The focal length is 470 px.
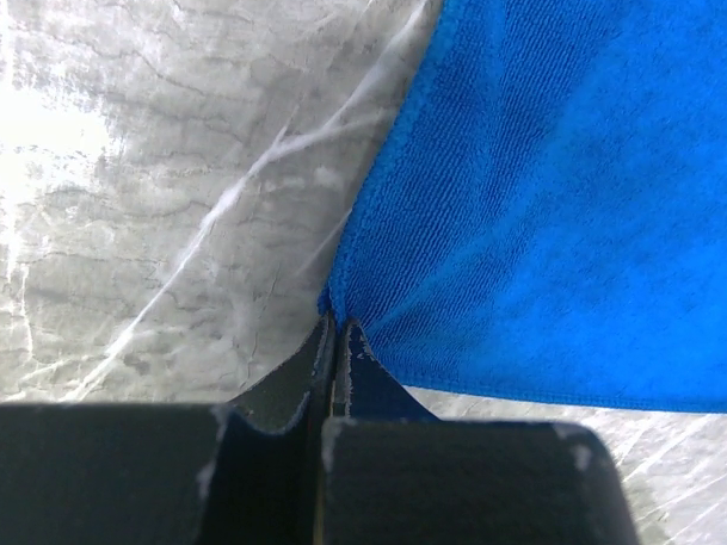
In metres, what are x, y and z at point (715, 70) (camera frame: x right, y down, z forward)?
(0.109, -0.062, 0.143)

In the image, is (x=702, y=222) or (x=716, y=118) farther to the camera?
(x=702, y=222)

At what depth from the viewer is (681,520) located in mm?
337

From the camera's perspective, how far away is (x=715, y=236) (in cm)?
18.2

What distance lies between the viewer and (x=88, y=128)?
10.5cm

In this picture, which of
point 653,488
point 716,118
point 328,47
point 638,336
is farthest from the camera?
point 653,488

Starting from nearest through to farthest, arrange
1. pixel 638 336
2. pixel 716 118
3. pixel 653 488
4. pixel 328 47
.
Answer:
pixel 328 47
pixel 716 118
pixel 638 336
pixel 653 488

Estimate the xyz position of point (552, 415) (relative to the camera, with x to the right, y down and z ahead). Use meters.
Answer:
(0.088, 0.067, 0.217)

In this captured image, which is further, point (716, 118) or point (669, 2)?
point (716, 118)

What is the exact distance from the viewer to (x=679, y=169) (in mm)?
159

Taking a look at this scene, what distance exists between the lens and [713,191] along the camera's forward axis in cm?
16.9

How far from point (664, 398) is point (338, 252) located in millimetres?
196

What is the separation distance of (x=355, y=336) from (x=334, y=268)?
0.088 ft

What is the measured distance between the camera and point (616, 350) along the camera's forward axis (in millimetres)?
200

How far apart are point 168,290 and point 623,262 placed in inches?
6.23

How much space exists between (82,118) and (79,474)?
98 millimetres

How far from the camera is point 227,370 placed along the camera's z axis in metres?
0.150

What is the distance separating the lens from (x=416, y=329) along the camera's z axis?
0.522 feet

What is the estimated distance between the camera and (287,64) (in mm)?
112

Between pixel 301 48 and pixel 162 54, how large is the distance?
3.1 cm

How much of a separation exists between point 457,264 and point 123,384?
109 millimetres

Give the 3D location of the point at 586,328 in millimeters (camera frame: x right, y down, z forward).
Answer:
(89, 22, 186)

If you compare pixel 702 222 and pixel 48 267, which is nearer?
pixel 48 267
